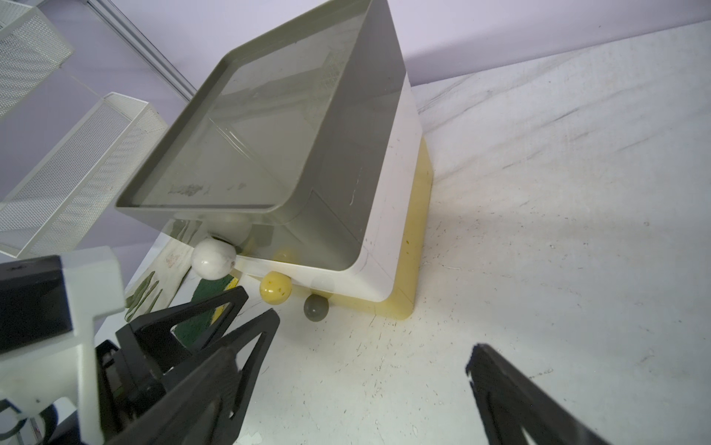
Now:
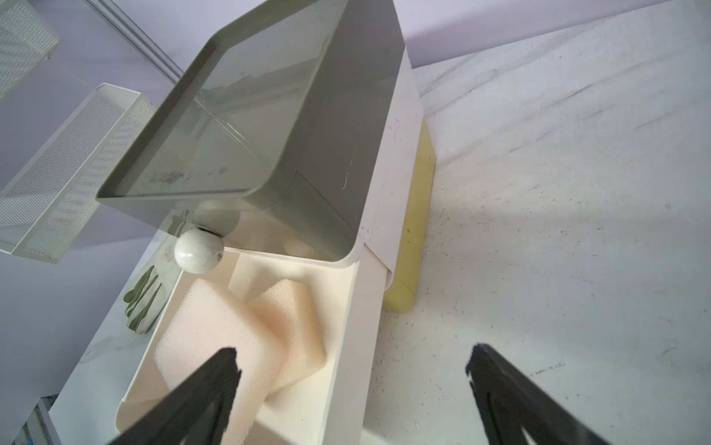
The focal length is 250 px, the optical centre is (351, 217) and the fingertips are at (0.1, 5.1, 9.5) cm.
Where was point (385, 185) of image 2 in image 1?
[387, 200]
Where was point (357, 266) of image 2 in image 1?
[361, 275]
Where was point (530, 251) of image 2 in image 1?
[521, 263]
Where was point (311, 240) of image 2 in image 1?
[321, 251]
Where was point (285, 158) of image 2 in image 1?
[303, 180]
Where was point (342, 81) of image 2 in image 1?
[351, 108]
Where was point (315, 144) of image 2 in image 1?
[328, 166]
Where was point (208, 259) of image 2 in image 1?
[222, 266]
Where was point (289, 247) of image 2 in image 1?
[298, 256]
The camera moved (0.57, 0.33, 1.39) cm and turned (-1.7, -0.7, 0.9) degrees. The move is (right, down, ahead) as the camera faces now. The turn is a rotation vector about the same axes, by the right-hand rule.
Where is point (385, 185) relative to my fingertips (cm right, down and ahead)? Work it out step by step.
Match in image 1: (387, 200)
Lens distortion: small
Without the rotation = (387, 200) rotated by (1.7, 0.7, -0.9) degrees = (390, 192)
Disparity in y = 192 − 185 = 7 px, too small to triangulate
Estimated depth ≈ 19.1 cm
Right of the camera ≈ 2.6 cm
Down from the camera ≈ -2.2 cm
From the fingertips = (right, down, depth) − fingertips = (2.6, -2.2, 19.1) − (0.1, 5.1, 9.5) = (2.5, -7.3, 9.6) cm
Between the fingers? no
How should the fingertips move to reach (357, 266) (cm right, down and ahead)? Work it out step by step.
Match in image 1: (361, 275)
Lens distortion: small
Without the rotation = (361, 275) rotated by (1.7, 0.7, -0.9) degrees = (365, 267)
Disparity in x = 365 − 357 = 8 px, too small to triangulate
Estimated depth ≈ 16.2 cm
Right of the camera ≈ 0.4 cm
Down from the camera ≈ 2.9 cm
From the fingertips = (right, down, depth) − fingertips = (0.4, 2.9, 16.2) − (0.1, 5.1, 9.5) = (0.3, -2.2, 6.7) cm
Between the fingers? no
